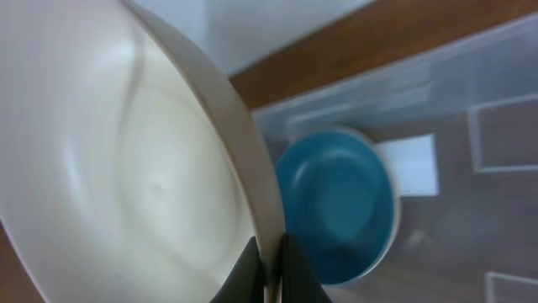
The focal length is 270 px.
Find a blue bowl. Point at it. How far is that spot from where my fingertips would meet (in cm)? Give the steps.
Where the fingertips would meet: at (265, 250), depth ≈ 9.5 cm
Blue bowl: at (340, 202), depth ≈ 39.2 cm
Forward = object depth − fingertip depth = 39.2 − 9.5 = 29.7 cm
Right of the fingertips ≈ 10.7 cm
Down from the fingertips ≈ 4.0 cm
Distance = √(forward² + right² + down²) = √(29.7² + 10.7² + 4.0²) = 31.8 cm
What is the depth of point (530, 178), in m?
0.26
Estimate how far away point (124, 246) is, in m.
0.18
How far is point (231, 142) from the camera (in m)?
0.08
